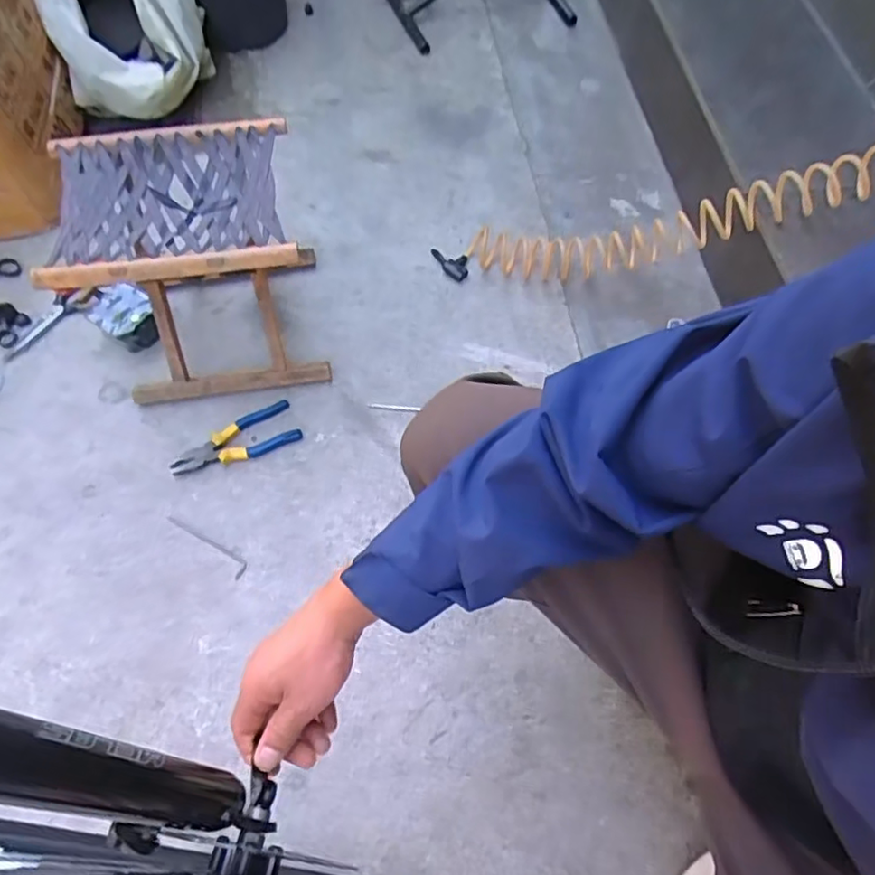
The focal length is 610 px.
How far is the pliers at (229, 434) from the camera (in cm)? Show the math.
Edges: (175, 476), (284, 399)
True span across the view ≈ 20.1 cm
Span in the image = √((284 − 175)² + (476 − 399)²) = 133 px
Depth = focal length × true span / span in the image = 610 × 20.1 / 133 = 92.2 cm
